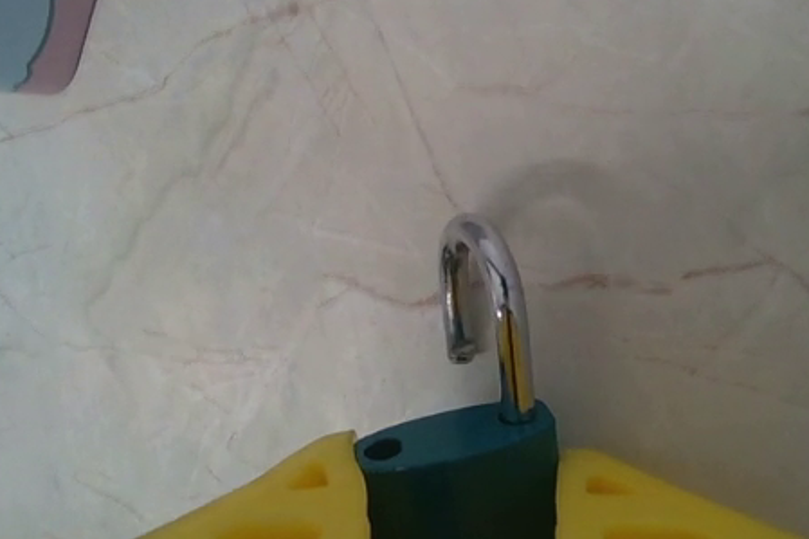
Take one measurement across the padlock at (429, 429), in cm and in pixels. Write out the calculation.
Actual size ≈ 2.4 cm
Endpoints: (361, 440), (548, 410)
Apparent size = √((548 - 361)² + (440 - 410)²) = 189 px
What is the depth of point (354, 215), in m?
0.114
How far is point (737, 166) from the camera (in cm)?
8.3
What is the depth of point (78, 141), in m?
0.154
